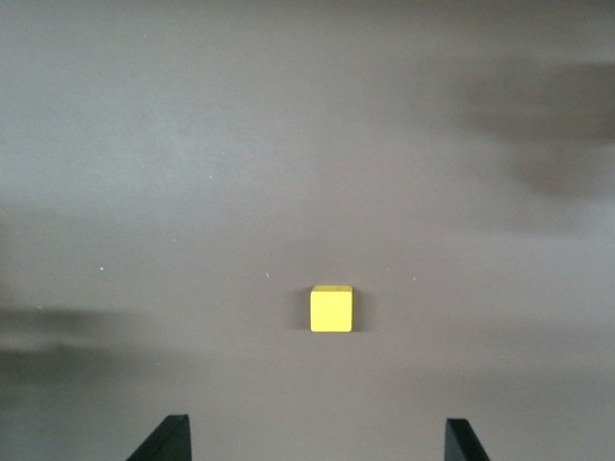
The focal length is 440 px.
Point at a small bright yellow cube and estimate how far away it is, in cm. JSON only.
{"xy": [331, 302], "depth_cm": 52.4}
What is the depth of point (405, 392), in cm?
58.9
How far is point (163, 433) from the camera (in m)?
0.134
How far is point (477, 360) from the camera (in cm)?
58.0
